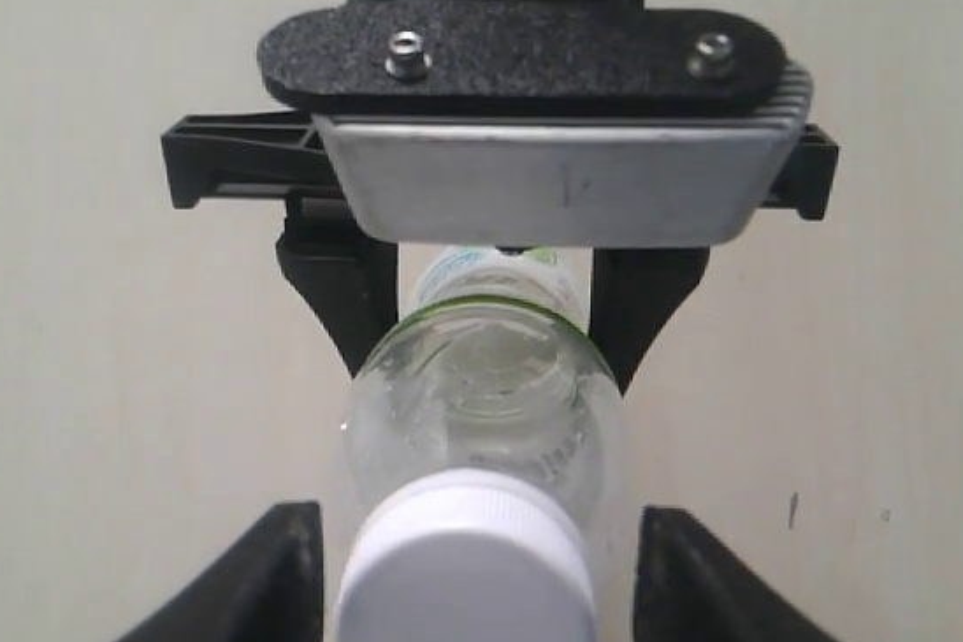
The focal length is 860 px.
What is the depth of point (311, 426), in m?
0.381
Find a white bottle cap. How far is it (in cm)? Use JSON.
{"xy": [468, 597], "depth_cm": 11.7}
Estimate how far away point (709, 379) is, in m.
0.352
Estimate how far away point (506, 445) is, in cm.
16.2
